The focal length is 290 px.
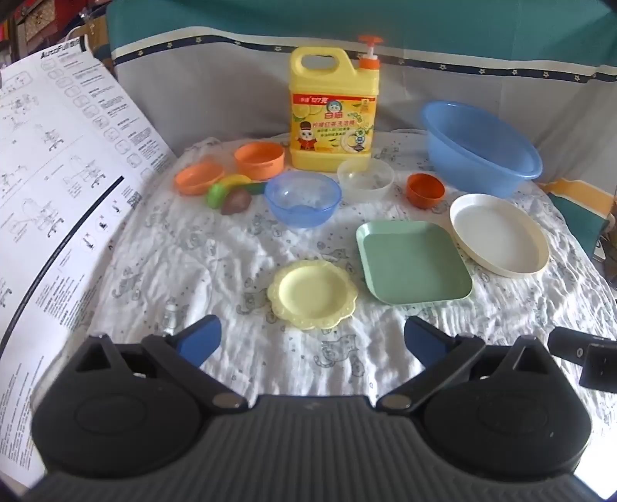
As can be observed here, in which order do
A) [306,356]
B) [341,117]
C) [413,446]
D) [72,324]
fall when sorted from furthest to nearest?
[341,117] > [72,324] > [306,356] > [413,446]

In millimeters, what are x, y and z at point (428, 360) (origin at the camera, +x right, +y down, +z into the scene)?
(50, 48, 109)

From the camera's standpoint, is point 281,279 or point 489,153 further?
point 489,153

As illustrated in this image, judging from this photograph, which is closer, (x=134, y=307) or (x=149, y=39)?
(x=134, y=307)

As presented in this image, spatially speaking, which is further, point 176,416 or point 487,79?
point 487,79

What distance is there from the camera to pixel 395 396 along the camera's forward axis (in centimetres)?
6.3

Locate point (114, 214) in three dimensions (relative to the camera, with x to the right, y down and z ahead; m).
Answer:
(-0.361, -0.062, 0.434)

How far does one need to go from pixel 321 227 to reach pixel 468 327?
0.24 metres

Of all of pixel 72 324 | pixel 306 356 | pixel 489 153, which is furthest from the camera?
pixel 489 153

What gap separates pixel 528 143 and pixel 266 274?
23.82 inches

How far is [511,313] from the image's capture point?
293 mm

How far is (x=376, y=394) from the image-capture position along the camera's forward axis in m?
0.24

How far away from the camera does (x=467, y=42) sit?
0.41 m

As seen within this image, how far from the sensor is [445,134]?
0.58 metres

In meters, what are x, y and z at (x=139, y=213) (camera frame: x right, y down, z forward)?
(-0.311, -0.063, 0.449)

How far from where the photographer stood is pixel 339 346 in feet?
0.92

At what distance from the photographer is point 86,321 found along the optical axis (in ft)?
1.03

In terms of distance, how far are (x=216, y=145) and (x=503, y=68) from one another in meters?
0.68

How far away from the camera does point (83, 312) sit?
0.32m

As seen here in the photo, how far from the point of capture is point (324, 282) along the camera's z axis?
1.101 feet

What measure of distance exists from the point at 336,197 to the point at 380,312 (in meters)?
0.18

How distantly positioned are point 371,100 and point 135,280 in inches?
17.88

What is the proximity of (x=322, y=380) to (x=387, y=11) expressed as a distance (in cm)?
62.6
